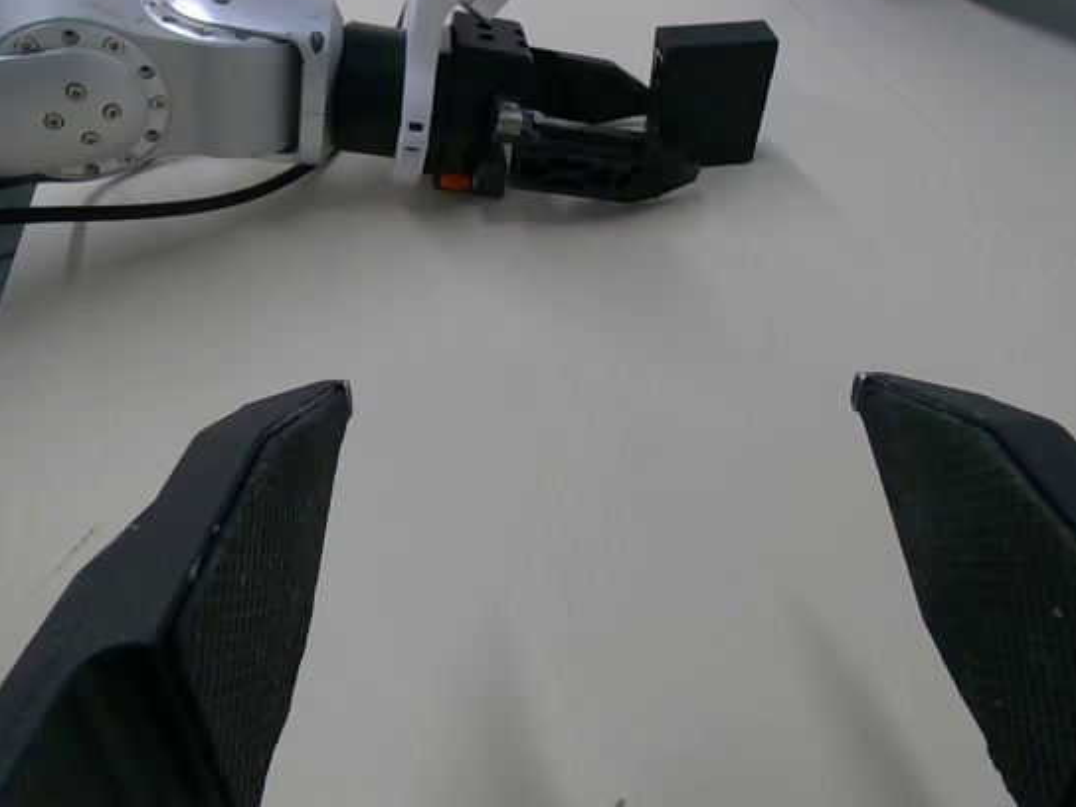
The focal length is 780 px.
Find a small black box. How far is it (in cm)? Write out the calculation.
Position in the image: (715, 70)
Opposite edges: (715, 24), (715, 165)
Size in the image = 165 - 24 = 141 px
Actual size ≈ 5.6 cm
Distance from the camera = focal length · actual size / size in the image = 780 · 5.6 / 141 = 31.0 cm
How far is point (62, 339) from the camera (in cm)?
26.5
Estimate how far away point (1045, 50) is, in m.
0.406
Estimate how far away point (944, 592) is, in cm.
8.3
